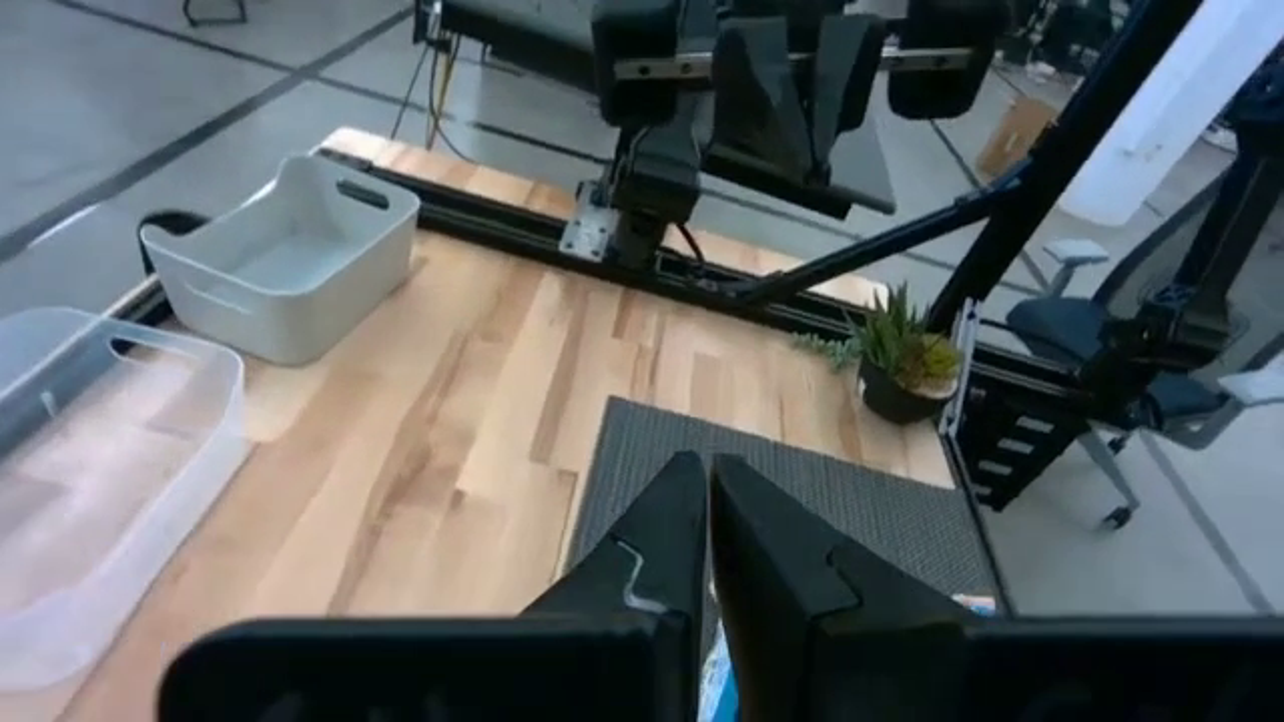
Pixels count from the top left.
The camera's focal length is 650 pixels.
1. How far into the scene is the white bin at (277, 273), counting from the camera, in m? Leave out the unit.
0.603
2. how wide the white bin at (277, 273) is, in m? Leave out the unit.
0.219
